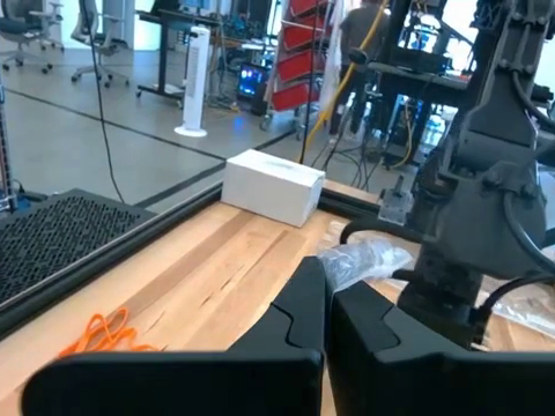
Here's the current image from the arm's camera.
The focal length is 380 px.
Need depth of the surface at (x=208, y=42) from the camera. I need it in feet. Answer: 10.2
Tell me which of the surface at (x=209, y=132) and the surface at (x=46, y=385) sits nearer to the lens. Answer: surface at (x=46, y=385)
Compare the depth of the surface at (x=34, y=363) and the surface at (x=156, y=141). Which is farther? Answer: surface at (x=156, y=141)
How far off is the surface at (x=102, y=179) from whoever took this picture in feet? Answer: 7.5
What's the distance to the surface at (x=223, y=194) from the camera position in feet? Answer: 2.2
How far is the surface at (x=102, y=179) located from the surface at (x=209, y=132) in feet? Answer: 4.8
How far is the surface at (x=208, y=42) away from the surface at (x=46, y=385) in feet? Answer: 11.2
